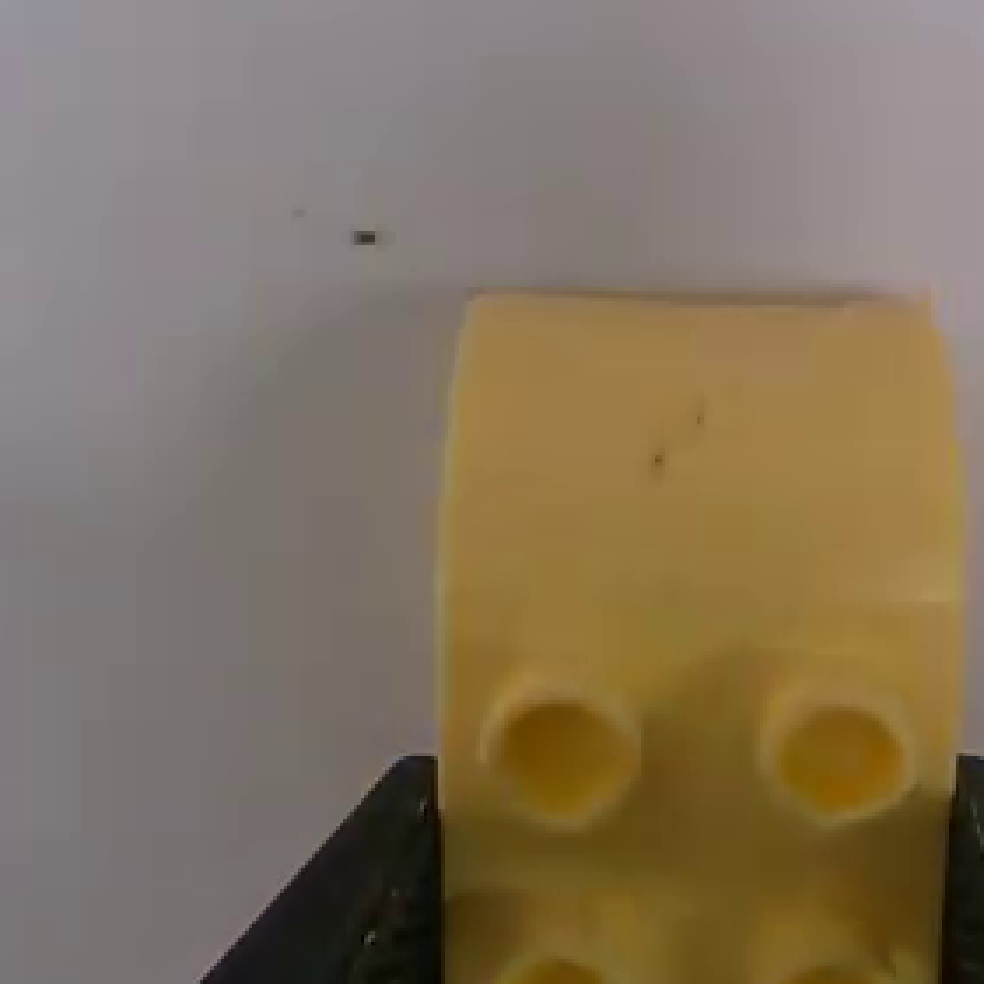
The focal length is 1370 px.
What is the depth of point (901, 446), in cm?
8.5
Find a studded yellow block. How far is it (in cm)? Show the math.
Pixel: (698, 520)
Endpoints: (438, 684), (956, 690)
Size in the image = sqrt((956 - 438)^2 + (690 - 684)^2) = 518 px
Real size ≈ 3.1 cm
Depth = focal length * real size / size in the image = 1370 * 3.1 / 518 = 8.2 cm
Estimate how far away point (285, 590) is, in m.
0.102
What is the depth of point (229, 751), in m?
0.104
